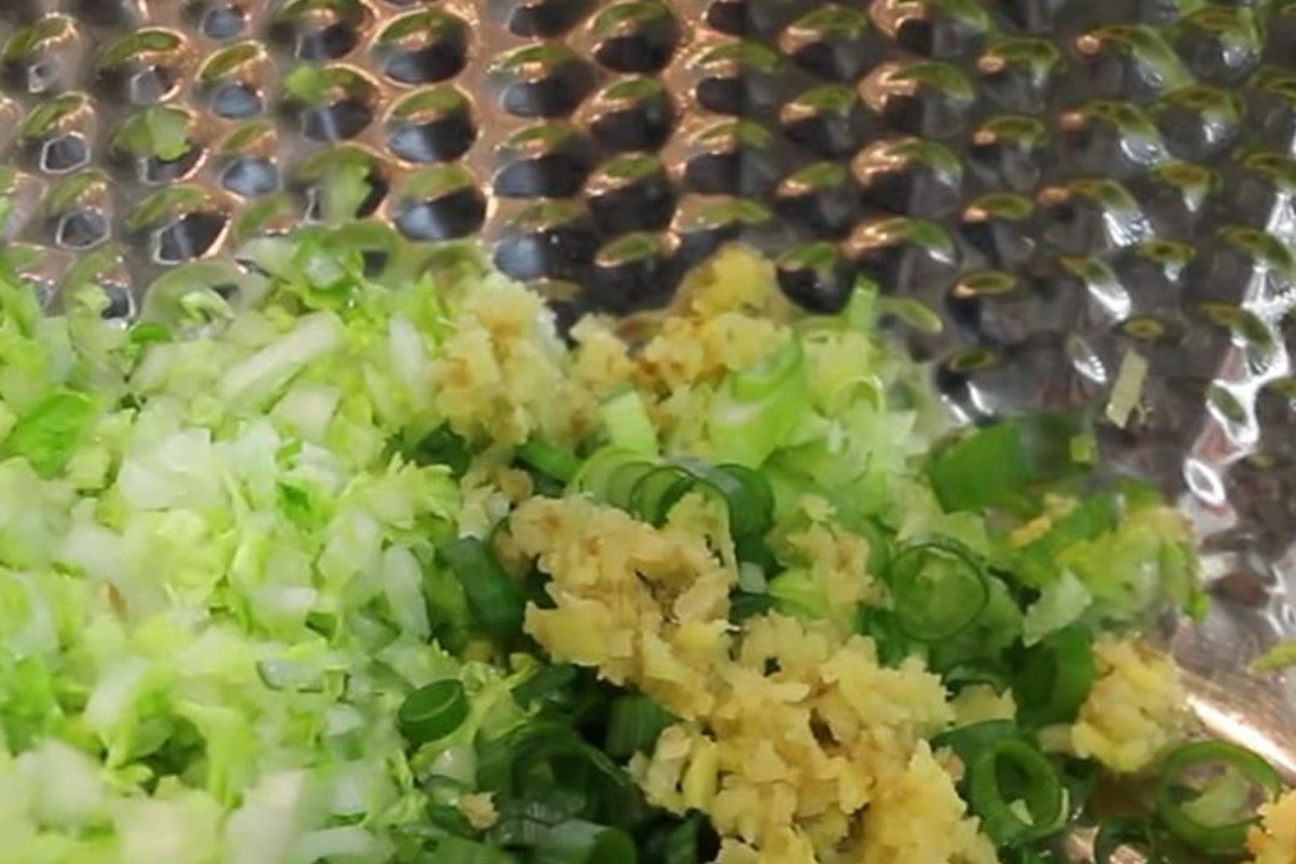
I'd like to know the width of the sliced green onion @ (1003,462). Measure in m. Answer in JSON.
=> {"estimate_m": 0.007}
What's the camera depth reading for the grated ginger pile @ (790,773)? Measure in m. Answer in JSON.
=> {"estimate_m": 0.205}
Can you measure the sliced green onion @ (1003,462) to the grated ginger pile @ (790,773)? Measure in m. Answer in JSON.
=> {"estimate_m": 0.044}
